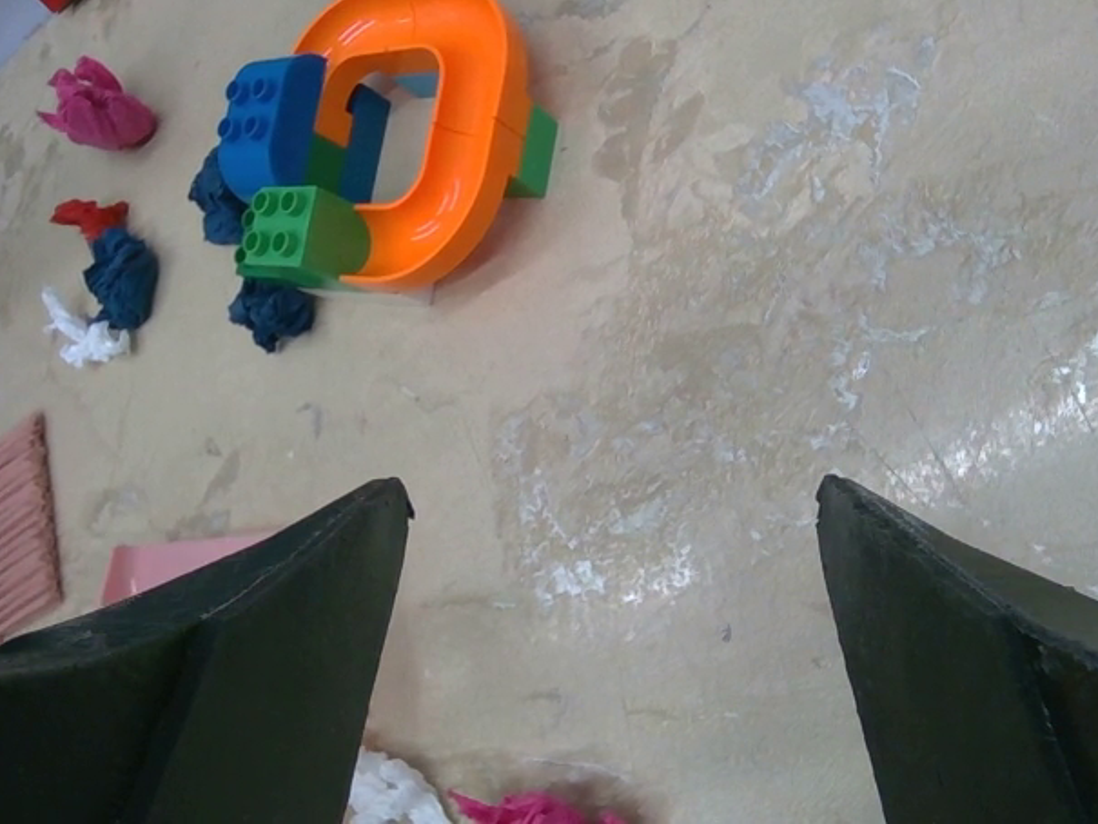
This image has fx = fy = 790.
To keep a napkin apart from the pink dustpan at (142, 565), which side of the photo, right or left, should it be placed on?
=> right
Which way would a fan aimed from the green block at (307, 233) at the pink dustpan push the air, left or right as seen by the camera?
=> left
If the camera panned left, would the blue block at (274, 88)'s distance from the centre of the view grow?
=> no
